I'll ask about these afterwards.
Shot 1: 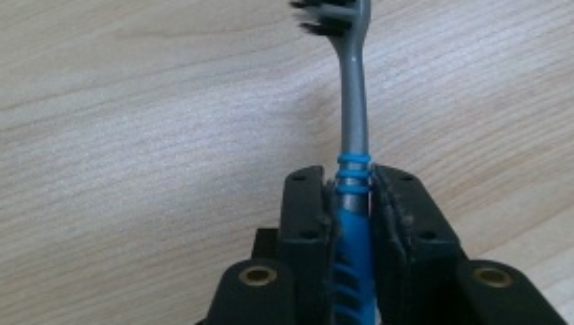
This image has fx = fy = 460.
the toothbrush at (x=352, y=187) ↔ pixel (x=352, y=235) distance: 0.4 inches.
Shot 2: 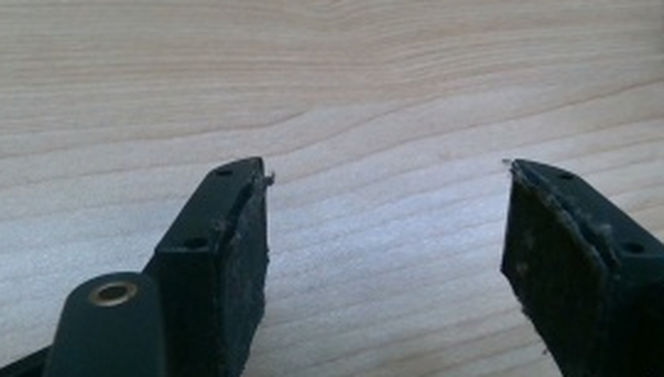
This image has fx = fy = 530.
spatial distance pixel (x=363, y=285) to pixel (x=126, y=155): 2.7 inches.
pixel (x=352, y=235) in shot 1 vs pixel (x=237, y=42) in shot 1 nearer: Pixel (x=352, y=235) in shot 1.
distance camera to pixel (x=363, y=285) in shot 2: 5.0 inches.
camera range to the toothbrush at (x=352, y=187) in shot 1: 3.8 inches.
